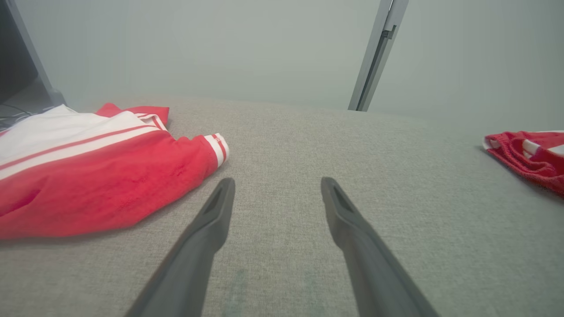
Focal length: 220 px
metal post in frame: yes
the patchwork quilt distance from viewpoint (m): can't see any patchwork quilt
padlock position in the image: padlock not visible
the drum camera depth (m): no drum visible
camera depth of the point at (x=446, y=36) (m): 0.565
camera-nearest of the point at (x=147, y=157) and the point at (x=348, y=39): point at (x=147, y=157)
